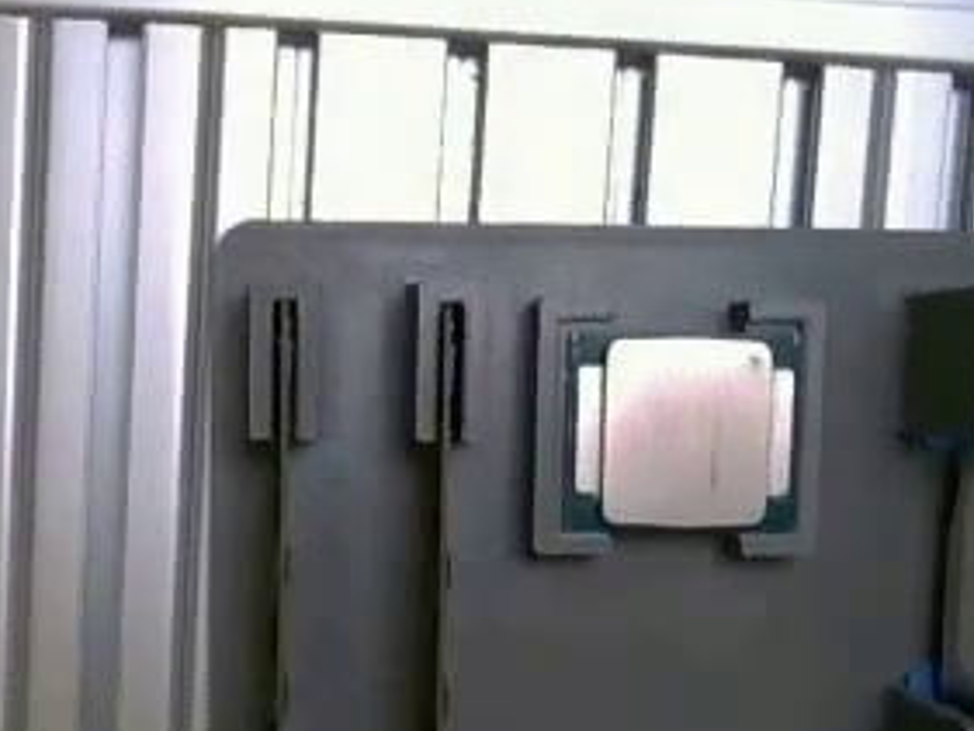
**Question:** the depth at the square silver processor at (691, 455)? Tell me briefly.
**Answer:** Estimated at 0.305 m.

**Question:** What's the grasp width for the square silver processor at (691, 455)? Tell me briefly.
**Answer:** About 0.038 m across.

